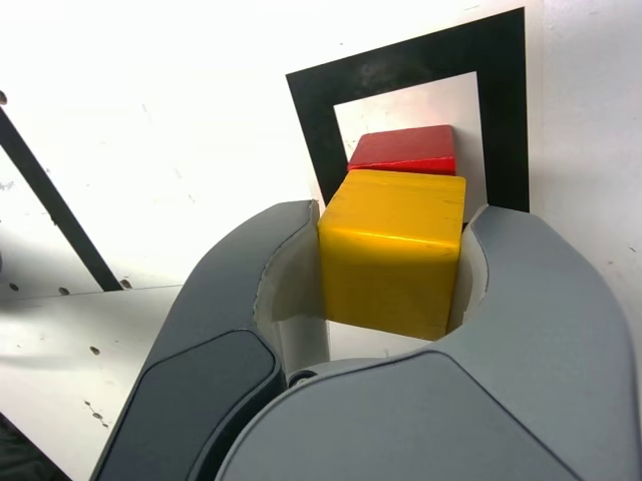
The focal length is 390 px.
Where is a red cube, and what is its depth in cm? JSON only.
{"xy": [424, 149], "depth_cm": 14.9}
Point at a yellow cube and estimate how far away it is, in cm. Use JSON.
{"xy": [388, 224], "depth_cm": 10.8}
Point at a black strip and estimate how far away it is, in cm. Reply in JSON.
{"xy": [78, 239], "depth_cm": 26.7}
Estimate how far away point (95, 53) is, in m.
0.192
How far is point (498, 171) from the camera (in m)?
0.178
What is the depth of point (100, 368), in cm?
35.3
